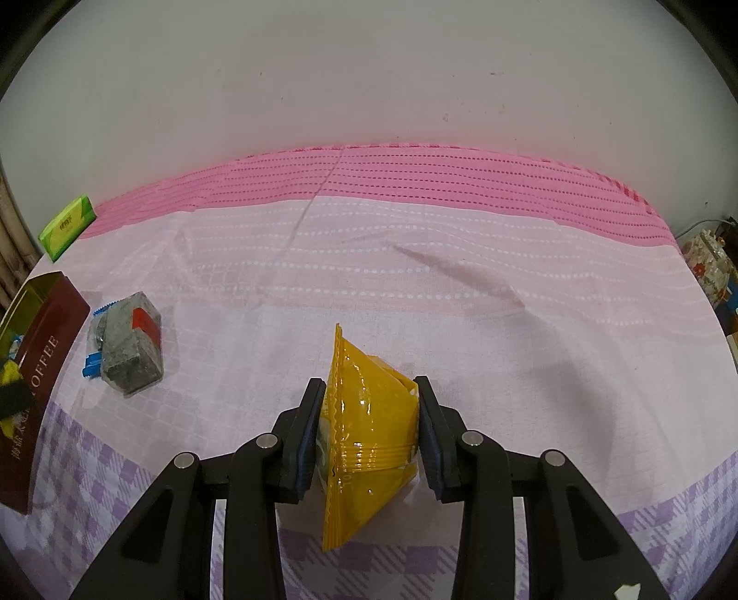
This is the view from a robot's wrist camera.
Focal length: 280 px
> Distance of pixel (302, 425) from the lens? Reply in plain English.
The depth of pixel (302, 425) is 83 mm.
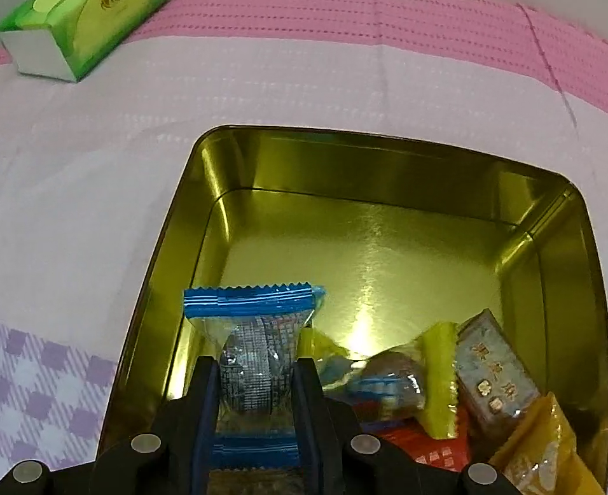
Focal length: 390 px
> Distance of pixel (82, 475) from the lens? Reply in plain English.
The depth of pixel (82, 475) is 63 mm.
